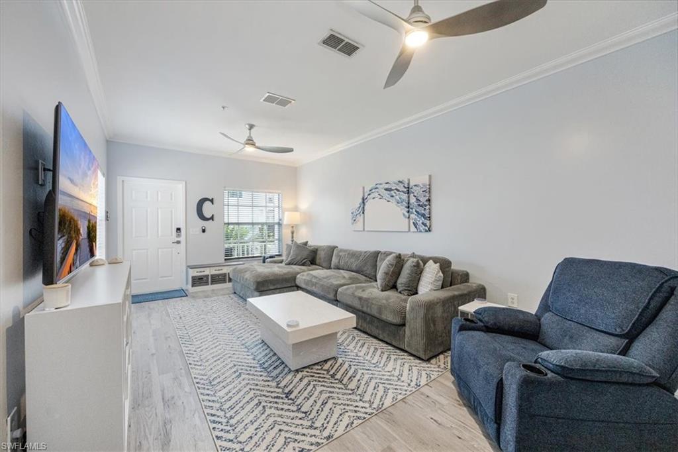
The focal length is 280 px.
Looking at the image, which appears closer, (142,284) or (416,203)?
(416,203)

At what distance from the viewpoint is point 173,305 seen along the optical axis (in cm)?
432

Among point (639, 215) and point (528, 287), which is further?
point (528, 287)

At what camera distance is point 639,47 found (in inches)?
87.4

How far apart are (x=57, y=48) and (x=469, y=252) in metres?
3.95

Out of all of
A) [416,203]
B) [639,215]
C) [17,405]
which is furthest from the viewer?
[416,203]

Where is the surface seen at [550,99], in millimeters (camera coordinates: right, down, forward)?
(2013, -1200, 2691)

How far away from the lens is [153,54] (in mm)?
2461

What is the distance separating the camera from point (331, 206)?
224 inches

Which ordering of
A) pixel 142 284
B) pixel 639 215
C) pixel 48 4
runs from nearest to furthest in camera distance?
pixel 48 4 → pixel 639 215 → pixel 142 284

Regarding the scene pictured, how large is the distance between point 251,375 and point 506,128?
3.47m

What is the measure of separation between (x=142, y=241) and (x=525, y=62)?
6.01m

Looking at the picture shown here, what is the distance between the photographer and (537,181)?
9.12 ft

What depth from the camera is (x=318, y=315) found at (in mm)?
2607

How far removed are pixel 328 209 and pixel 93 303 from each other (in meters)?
4.65

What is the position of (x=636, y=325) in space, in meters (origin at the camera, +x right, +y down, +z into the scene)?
(1.65, 0.55, 1.56)

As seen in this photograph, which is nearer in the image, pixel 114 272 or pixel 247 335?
pixel 114 272

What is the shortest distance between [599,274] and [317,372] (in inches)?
86.2

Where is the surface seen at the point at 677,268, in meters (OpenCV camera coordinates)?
(2.44, 0.31, 2.04)

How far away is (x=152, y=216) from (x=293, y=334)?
170 inches

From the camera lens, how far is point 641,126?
87.3 inches

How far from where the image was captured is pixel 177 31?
2.18 m

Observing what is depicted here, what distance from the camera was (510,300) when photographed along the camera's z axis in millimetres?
2959
